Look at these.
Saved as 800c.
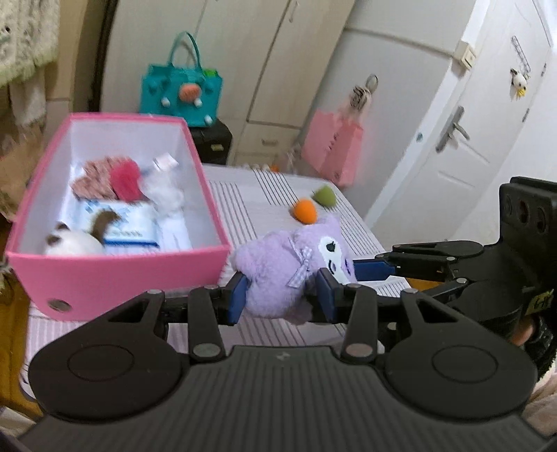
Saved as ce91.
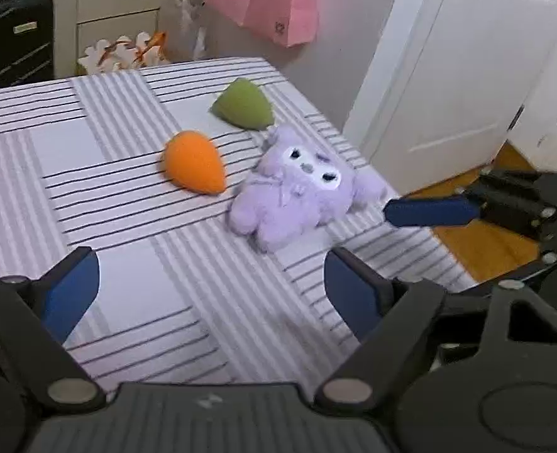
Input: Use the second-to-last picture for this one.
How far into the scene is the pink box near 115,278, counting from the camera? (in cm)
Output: Maybe 17.7 cm.
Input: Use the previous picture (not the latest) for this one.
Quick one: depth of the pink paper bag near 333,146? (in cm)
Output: The camera is 108.5 cm from the pink paper bag near 333,146.
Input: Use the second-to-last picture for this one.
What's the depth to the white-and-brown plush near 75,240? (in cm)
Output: The depth is 19.2 cm.
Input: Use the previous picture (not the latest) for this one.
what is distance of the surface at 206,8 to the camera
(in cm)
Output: The surface at 206,8 sits about 72.7 cm away.
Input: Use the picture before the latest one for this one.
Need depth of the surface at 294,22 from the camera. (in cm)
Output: Maybe 92.4 cm.
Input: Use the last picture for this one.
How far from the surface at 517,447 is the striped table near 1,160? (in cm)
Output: Around 35.1 cm, point to point.
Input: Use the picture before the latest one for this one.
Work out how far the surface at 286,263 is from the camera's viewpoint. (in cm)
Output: It's 14.5 cm away.
